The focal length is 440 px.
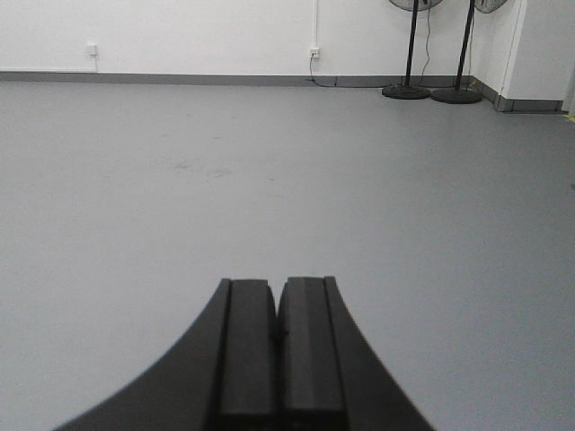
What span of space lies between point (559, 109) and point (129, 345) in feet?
10.398

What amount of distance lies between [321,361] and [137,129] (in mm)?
3067

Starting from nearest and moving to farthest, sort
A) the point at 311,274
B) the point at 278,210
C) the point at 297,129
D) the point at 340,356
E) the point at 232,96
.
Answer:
the point at 340,356 → the point at 311,274 → the point at 278,210 → the point at 297,129 → the point at 232,96

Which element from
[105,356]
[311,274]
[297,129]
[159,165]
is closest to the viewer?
[105,356]

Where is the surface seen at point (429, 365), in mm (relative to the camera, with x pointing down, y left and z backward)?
(445, -402, -1179)

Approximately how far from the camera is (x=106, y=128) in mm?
3000

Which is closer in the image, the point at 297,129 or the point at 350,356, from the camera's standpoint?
the point at 350,356

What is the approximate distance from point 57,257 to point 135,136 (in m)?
1.339

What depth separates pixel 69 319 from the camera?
136.4 centimetres

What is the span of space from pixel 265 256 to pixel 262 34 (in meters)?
2.713

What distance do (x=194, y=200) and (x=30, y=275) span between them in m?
0.721

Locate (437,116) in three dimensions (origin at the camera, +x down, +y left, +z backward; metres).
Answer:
(-0.557, -1.122, -3.095)

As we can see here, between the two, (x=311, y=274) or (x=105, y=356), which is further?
(x=311, y=274)

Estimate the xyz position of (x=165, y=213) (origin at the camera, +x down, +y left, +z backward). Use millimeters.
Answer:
(74, 484, -1948)

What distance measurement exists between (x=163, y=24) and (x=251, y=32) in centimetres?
76.8

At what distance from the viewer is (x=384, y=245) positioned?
1.686 m

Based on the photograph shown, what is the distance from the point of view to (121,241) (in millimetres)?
1748

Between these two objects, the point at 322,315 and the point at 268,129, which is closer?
the point at 322,315

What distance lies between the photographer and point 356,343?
0.115m

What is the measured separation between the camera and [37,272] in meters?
1.586

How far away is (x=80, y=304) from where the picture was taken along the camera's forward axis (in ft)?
4.655

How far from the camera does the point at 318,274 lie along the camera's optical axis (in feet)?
4.788

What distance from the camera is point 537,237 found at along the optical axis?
1.718 metres
